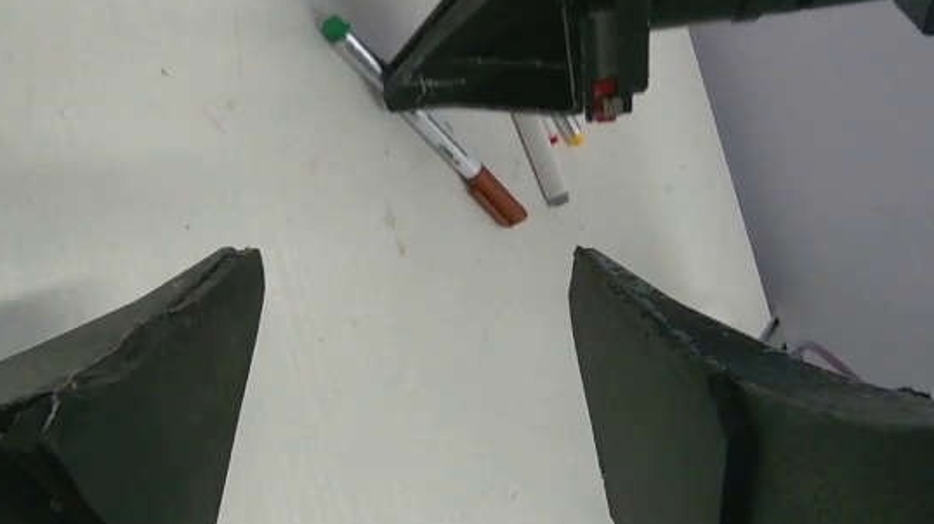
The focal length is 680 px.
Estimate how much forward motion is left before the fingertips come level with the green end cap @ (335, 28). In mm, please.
136

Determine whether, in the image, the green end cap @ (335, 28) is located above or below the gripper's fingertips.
above

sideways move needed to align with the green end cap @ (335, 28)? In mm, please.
left by 32

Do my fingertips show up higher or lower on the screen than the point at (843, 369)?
higher

